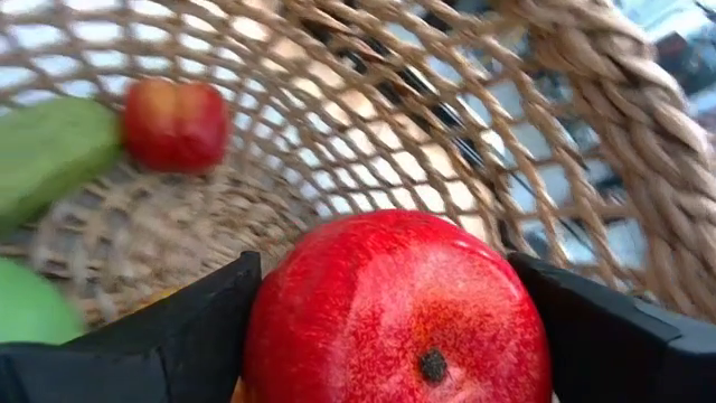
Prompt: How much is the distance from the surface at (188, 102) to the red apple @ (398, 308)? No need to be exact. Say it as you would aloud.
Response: Eighteen centimetres

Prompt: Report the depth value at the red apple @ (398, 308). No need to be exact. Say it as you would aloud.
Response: Eight centimetres

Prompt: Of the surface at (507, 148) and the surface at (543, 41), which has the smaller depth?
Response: The surface at (543, 41)

